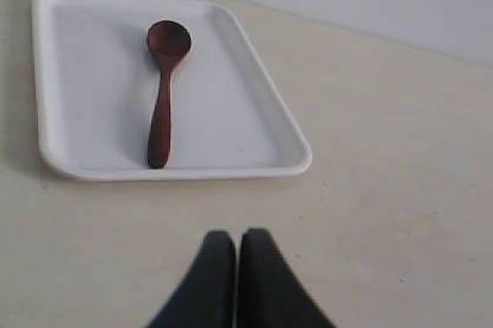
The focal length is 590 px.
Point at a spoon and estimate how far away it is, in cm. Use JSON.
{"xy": [169, 42], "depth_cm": 52.5}
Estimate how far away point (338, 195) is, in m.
0.44
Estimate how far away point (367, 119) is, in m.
0.54
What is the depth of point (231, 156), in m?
0.44
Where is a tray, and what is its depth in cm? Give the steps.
Position in the image: (233, 125)
Endpoints: (36, 84), (273, 84)
Span in the image = 273 - 36 = 237 px
Real span ≈ 19.9 cm
Distance from the camera = focal length × real span / span in the image = 590 × 19.9 / 237 = 49.5 cm
